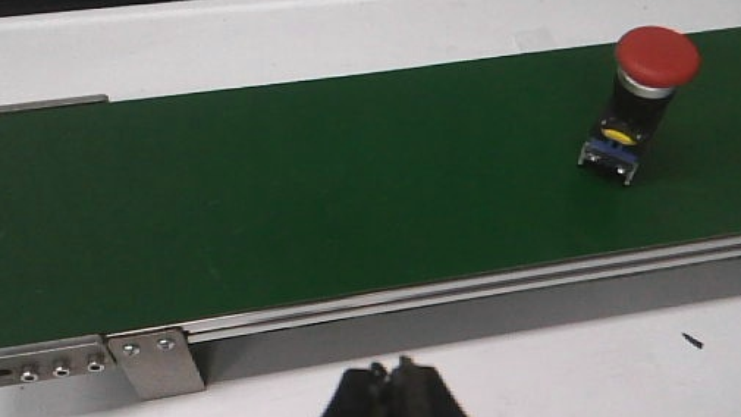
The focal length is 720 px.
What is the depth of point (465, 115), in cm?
41.7
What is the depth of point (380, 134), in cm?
40.6
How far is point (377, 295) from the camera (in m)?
0.350
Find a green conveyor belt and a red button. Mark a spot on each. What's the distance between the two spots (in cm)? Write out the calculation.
Green conveyor belt: at (157, 212), depth ≈ 37.1 cm
Red button: at (659, 57), depth ≈ 34.5 cm
Offset in the image plane ≈ 25.6 cm
Depth offset = 37.1 - 34.5 = 2.6 cm
Distance = sqrt(offset in the image plane^2 + depth offset^2) = sqrt(25.6^2 + 2.6^2) = 25.7 cm
